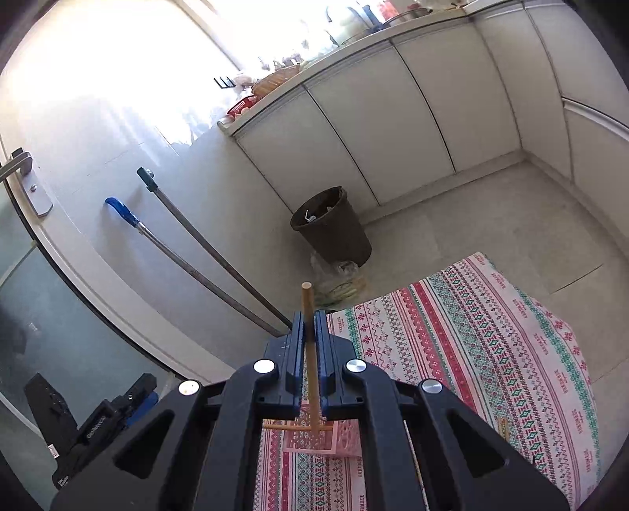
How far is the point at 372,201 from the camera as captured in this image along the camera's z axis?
3.578 feet

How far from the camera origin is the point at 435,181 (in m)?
0.957

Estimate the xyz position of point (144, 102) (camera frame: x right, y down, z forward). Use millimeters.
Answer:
(-604, -573, 585)

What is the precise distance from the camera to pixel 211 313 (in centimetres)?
62.3

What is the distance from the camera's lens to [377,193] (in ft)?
3.479

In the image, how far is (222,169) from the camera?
87.8 cm

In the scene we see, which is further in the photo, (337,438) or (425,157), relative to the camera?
(425,157)

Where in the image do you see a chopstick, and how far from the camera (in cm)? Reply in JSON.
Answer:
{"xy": [308, 311], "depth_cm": 11.6}

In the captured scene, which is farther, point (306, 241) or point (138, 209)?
point (306, 241)

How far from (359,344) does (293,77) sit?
953 mm

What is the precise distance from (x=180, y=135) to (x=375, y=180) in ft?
2.733

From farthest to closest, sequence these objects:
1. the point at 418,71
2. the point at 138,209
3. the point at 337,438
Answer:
the point at 418,71 > the point at 138,209 > the point at 337,438

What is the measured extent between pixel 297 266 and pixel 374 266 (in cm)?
33.6

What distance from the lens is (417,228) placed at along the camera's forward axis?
37.87 inches

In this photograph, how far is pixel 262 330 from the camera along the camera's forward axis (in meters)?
0.763

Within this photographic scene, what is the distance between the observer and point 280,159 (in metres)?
1.023

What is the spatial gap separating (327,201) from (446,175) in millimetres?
568

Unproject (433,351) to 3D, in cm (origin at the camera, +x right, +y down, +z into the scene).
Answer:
(19.3, 14.4, 32.5)
